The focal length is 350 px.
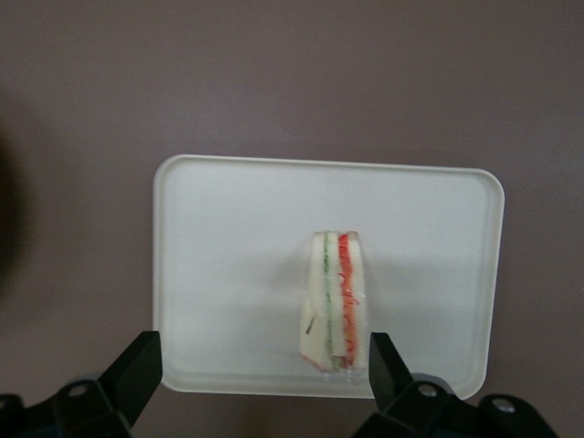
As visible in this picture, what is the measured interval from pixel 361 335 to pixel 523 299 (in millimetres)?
198

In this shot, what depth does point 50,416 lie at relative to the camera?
0.098 meters

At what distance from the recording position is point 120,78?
1.229ft

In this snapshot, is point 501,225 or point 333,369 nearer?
point 333,369

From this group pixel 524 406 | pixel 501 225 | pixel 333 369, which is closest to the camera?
pixel 524 406

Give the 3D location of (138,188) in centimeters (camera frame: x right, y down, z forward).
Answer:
(-17.1, -3.9, 38.6)

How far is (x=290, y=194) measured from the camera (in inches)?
15.23

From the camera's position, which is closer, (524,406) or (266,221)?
(524,406)

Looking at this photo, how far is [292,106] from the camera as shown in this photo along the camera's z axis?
380 mm

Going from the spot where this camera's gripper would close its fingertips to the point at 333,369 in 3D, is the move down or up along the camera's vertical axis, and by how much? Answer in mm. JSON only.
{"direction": "down", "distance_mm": 98}

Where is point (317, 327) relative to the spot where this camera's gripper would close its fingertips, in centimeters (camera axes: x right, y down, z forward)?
(3.6, 5.5, 20.6)

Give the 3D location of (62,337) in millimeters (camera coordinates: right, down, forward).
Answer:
(-264, 129, 400)

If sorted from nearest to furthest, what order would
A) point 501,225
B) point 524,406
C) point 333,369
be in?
point 524,406 < point 333,369 < point 501,225

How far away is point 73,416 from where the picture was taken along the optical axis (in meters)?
0.094

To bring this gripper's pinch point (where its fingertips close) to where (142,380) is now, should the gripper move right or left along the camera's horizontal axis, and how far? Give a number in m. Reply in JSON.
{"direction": "left", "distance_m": 0.044}

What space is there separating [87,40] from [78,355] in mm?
346

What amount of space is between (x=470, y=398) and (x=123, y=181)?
0.466 meters

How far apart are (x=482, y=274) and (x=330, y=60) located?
0.289 m

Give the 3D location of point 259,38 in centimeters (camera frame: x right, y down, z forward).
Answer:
(-3.7, -19.6, 37.3)

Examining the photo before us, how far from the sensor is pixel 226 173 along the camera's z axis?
0.383 m

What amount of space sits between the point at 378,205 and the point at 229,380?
0.855ft

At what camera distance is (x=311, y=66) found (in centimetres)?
37.7

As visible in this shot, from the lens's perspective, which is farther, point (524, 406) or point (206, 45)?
point (206, 45)

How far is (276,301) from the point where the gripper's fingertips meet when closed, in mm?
237

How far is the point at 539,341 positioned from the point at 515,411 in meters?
0.397

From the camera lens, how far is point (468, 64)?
0.378 m

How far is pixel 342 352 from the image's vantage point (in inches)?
14.19
